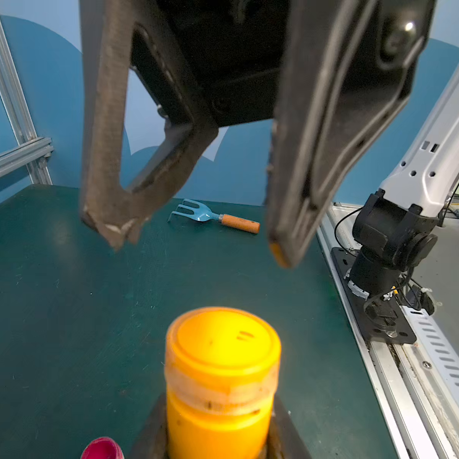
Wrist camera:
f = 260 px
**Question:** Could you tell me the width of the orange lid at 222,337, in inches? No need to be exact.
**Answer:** Something like 1 in.

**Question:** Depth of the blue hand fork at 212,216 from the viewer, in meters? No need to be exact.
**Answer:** That's 0.55 m.

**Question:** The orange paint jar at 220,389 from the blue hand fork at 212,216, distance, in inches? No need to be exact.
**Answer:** Estimated: 19 in.

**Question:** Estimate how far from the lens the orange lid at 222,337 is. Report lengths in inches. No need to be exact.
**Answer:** About 3 in from the camera.

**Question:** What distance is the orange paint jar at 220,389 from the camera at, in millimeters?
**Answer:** 62 mm, roughly.

